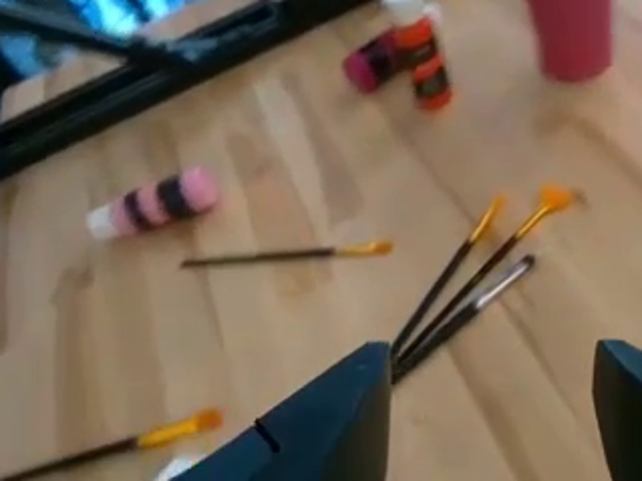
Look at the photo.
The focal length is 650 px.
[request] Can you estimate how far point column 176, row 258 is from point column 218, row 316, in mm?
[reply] Estimated: 82 millimeters.
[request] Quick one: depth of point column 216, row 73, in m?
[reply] I'd estimate 0.709 meters.
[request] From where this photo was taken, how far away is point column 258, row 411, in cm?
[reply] It's 41.7 centimeters away.
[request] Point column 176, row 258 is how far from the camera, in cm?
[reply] 54.2 centimeters from the camera.
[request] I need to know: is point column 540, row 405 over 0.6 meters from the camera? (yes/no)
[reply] no
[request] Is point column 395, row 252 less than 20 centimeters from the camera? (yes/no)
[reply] no
